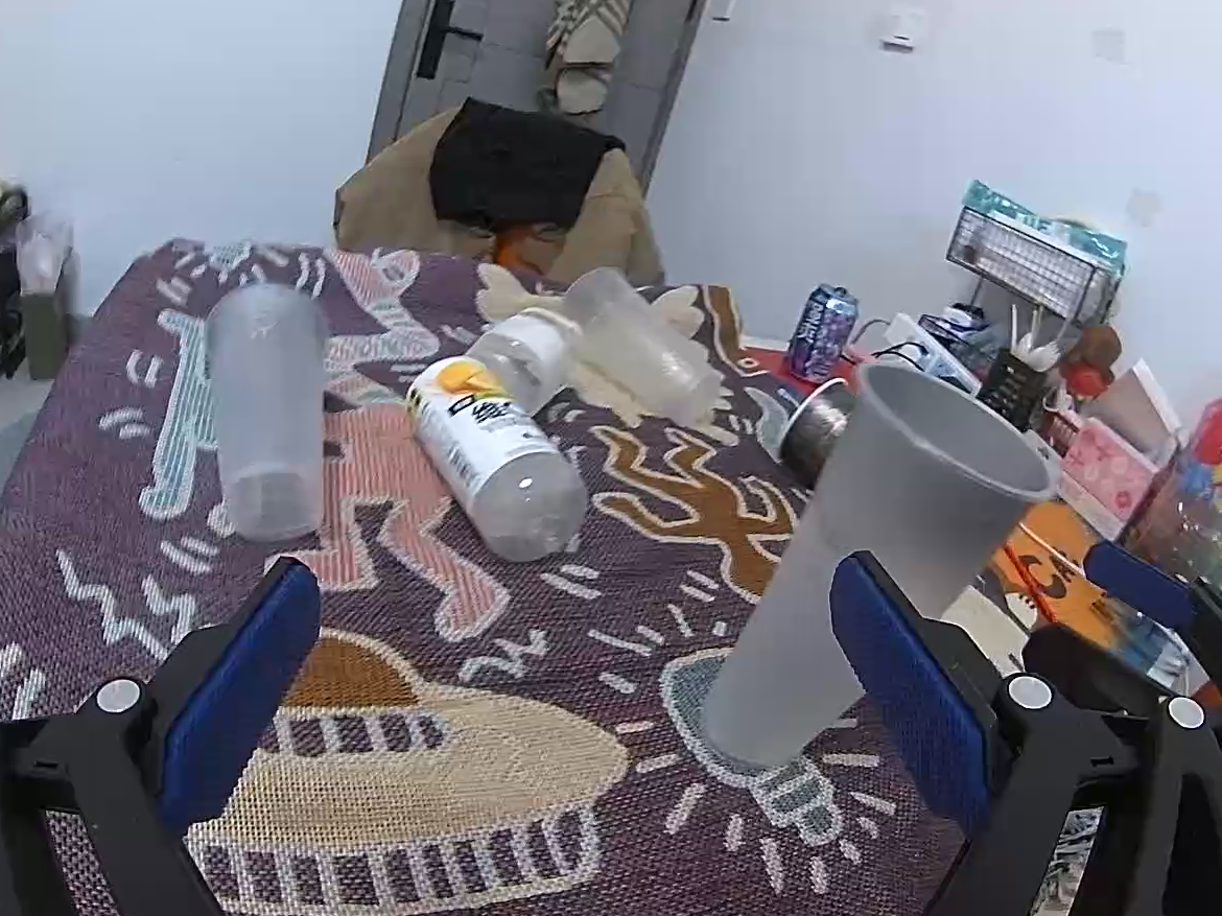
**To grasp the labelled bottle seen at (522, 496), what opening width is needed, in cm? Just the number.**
6.1

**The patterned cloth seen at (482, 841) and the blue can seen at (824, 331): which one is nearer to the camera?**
patterned cloth

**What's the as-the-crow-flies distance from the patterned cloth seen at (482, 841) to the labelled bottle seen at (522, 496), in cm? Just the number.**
17.7

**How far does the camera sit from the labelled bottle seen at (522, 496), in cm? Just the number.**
33.2

